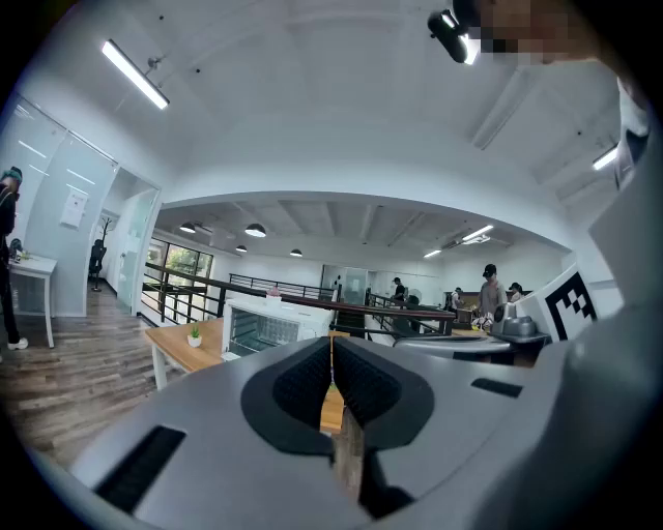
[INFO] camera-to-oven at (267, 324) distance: 0.8 meters
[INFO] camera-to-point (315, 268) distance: 6.3 meters
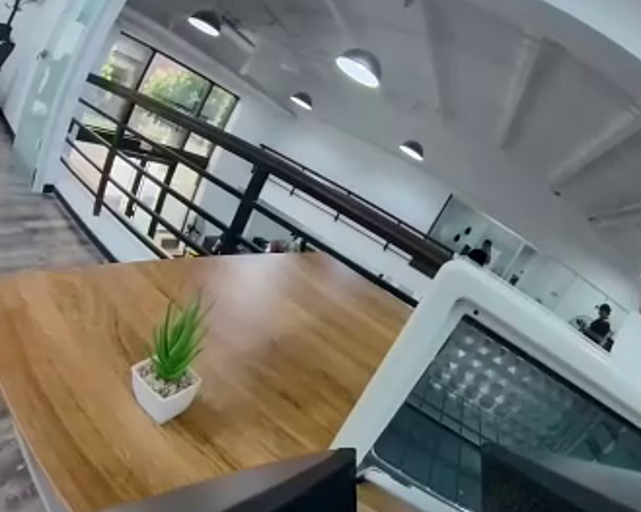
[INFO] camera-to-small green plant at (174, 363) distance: 0.3 meters
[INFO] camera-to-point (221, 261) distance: 0.7 meters
